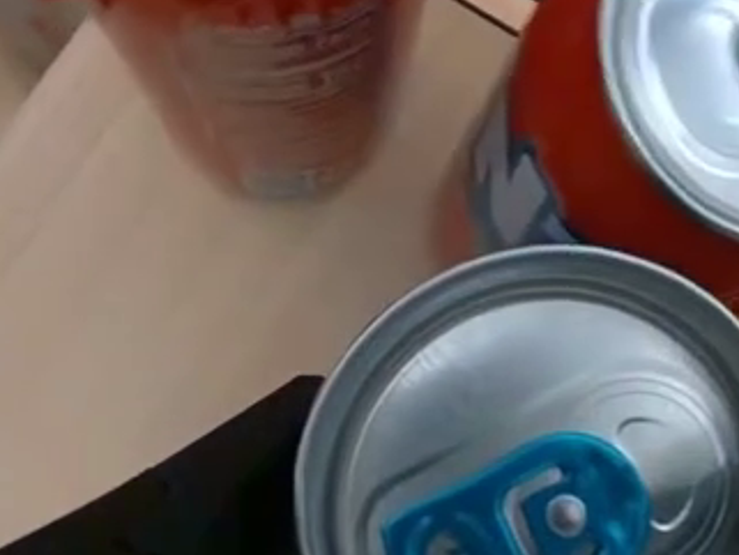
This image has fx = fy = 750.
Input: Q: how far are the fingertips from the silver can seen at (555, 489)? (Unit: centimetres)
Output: ~3.3cm.
